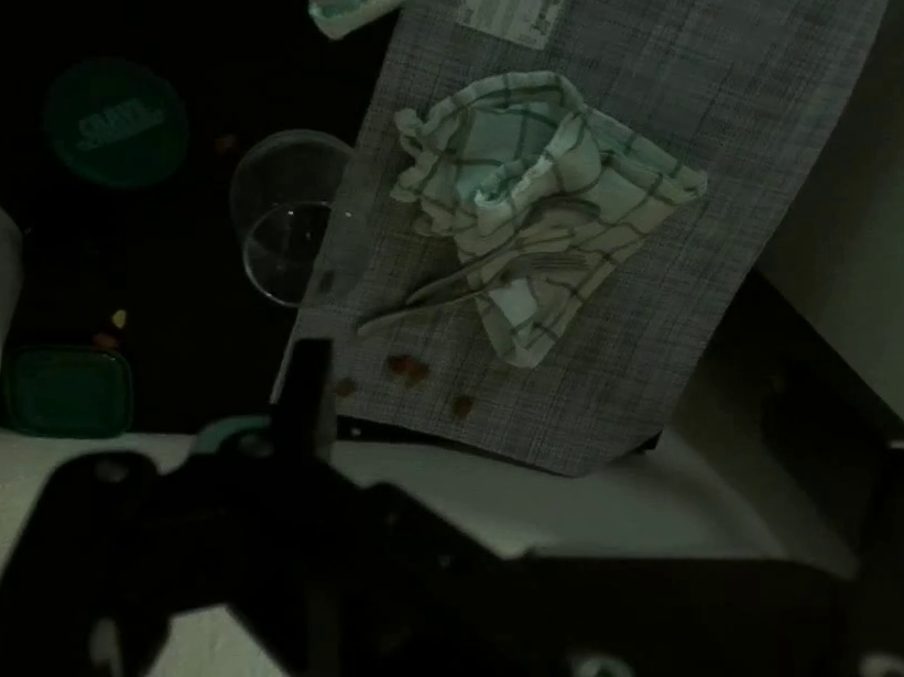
> How wide must the gripper open to fit around the green lid at (x=112, y=113)?
About 8.7 centimeters.
> Quick one: depth of the green lid at (x=112, y=113)?
Its depth is about 50.3 centimeters.
